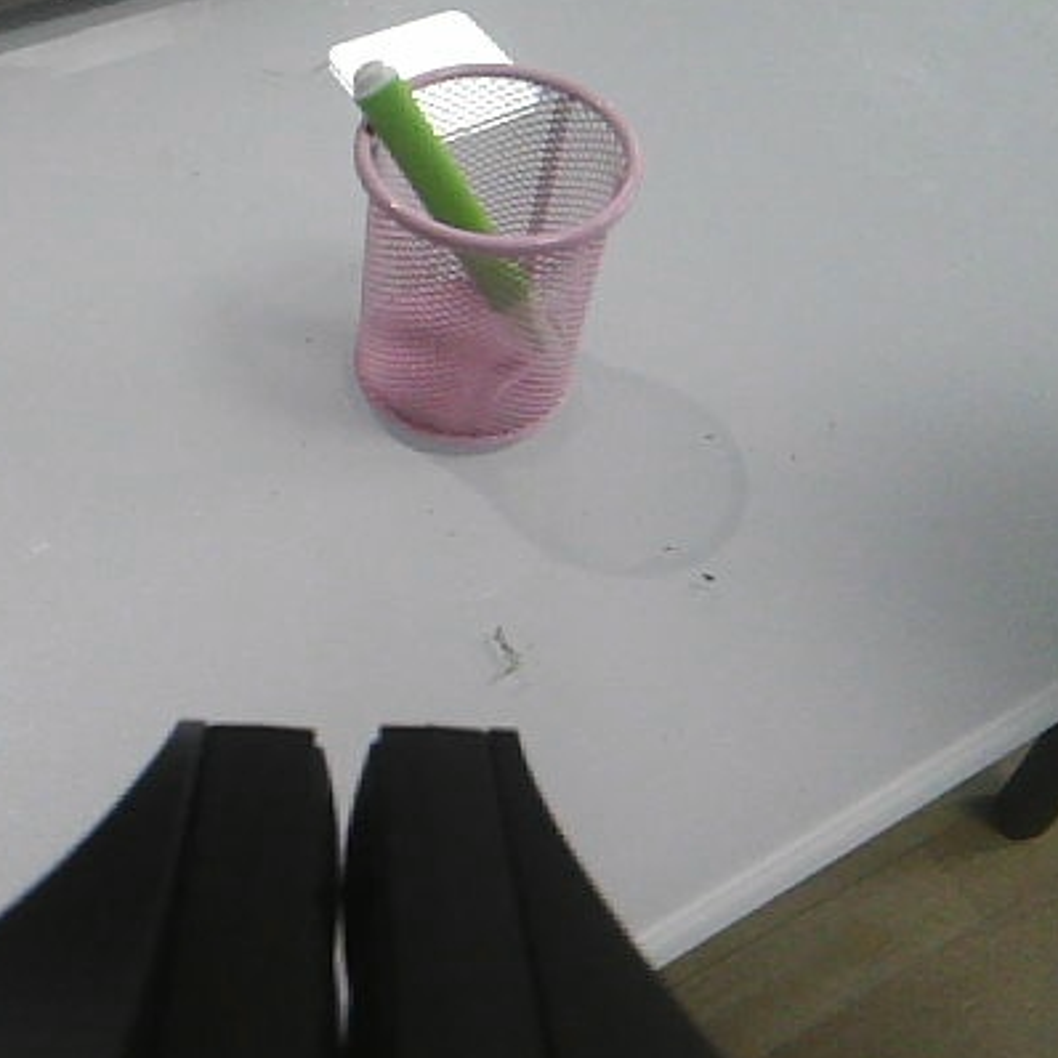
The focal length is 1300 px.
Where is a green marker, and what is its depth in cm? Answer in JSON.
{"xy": [386, 102], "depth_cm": 39.7}
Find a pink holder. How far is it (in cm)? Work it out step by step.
Location: (463, 373)
Endpoints: (498, 67), (498, 445)
Apparent size = 445 - 67 = 378 px
Physical size ~ 12.6 cm
Depth = focal length * physical size / apparent size = 1300 * 12.6 / 378 = 43.3 cm
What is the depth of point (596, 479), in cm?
45.6
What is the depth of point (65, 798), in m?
0.381
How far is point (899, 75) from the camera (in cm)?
60.0
